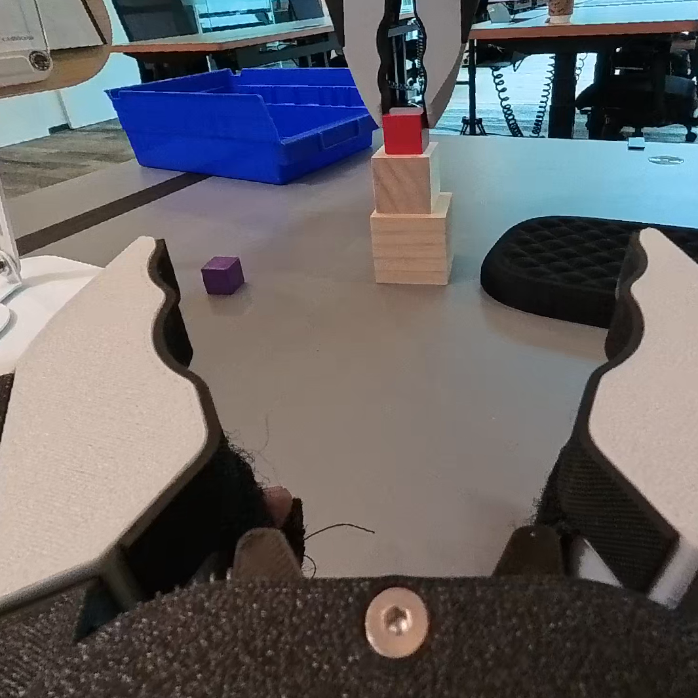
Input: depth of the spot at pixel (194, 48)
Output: Estimated at 84.6 in.
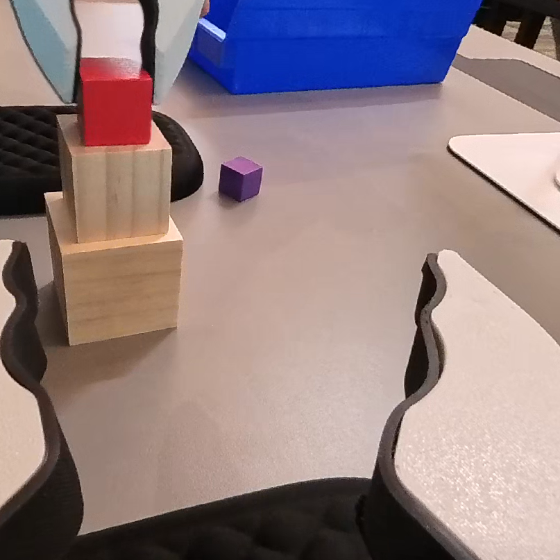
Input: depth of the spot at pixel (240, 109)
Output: Estimated at 19.9 in.
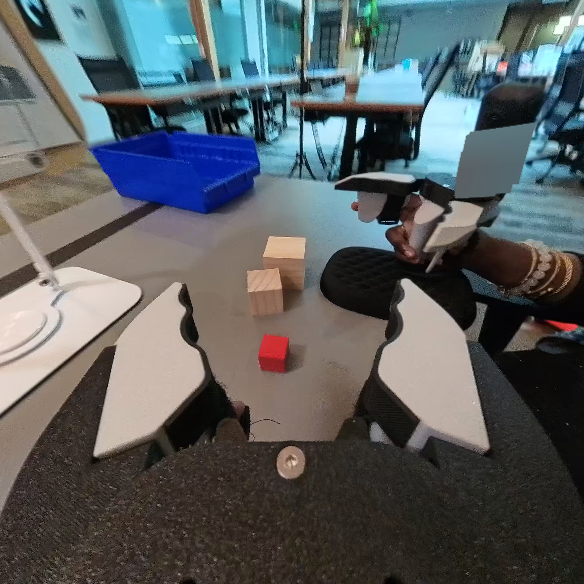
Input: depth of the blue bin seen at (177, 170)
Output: Estimated at 17.8 in.
